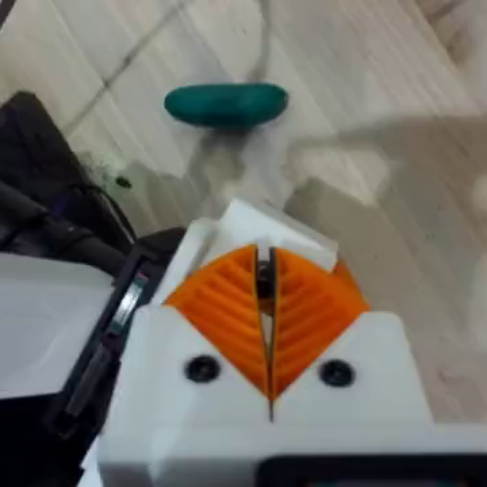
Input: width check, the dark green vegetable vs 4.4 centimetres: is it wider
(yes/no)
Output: no
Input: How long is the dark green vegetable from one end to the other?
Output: around 8.9 centimetres
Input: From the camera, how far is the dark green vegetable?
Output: around 34.6 centimetres
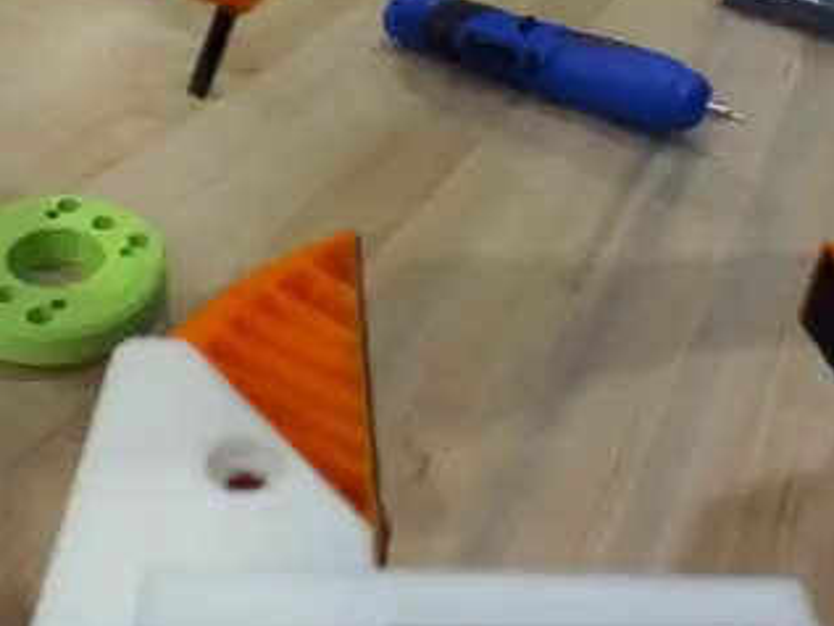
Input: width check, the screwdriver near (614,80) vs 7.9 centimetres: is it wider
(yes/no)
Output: no
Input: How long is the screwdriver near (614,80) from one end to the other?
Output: around 23.4 centimetres
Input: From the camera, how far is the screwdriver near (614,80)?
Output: around 56.2 centimetres
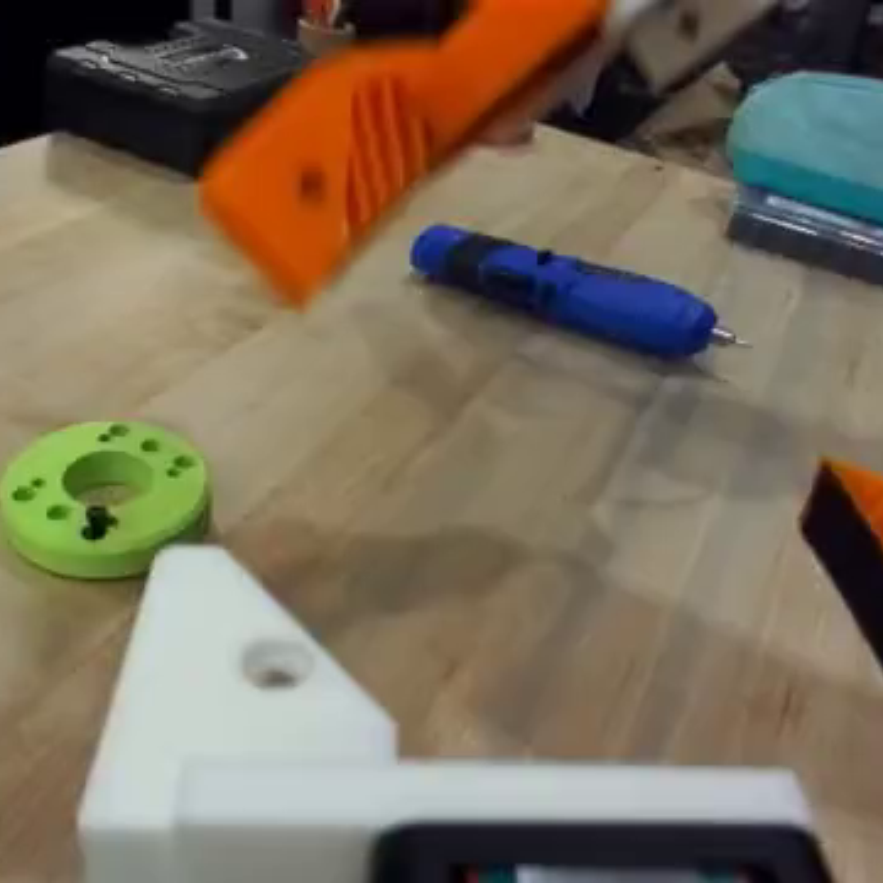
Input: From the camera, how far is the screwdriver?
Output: around 56.4 centimetres
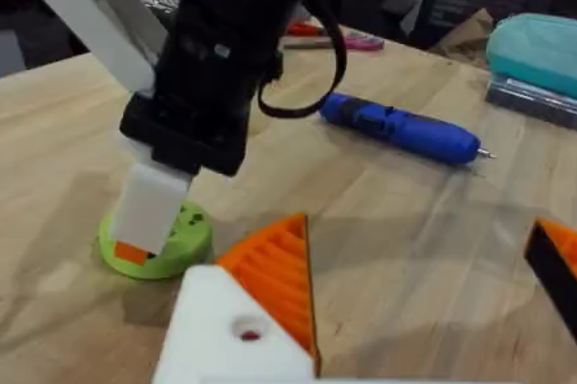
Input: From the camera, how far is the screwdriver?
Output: around 56.4 centimetres
